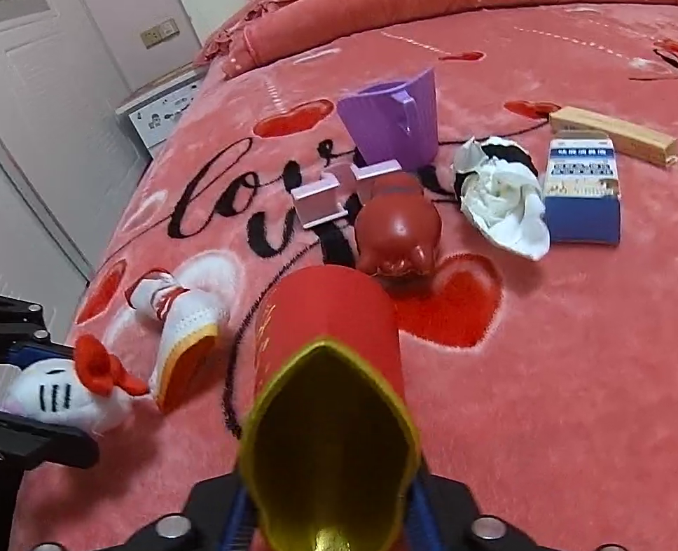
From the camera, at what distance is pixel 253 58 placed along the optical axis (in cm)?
75.4

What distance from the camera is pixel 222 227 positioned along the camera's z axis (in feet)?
0.95

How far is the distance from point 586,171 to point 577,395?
11.1cm

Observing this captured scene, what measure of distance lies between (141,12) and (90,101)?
56.8 cm

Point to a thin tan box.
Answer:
(613,133)

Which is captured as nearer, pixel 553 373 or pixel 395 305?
pixel 553 373

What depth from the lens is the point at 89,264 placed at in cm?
113.2

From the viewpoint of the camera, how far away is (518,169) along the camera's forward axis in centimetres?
19.7

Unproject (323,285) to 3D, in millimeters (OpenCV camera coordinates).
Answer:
(-4, 3, 124)

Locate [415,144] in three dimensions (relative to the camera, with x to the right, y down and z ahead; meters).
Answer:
(0.049, -0.086, 0.268)

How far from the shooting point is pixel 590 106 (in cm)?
29.7

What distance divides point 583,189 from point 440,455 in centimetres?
13.1

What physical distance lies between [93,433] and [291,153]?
27.8 centimetres

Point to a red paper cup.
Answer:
(333, 395)

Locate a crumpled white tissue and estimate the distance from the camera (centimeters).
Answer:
(501, 196), 19.1 centimeters

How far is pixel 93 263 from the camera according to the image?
45.41 inches

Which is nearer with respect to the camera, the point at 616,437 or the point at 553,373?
the point at 616,437

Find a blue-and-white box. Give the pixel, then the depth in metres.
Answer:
[582, 189], 0.170 metres

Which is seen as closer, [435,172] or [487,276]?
[487,276]

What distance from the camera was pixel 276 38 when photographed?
74.2cm

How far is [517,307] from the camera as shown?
0.17m

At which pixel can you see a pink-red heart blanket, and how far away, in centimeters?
(606,493), 10.2 centimeters
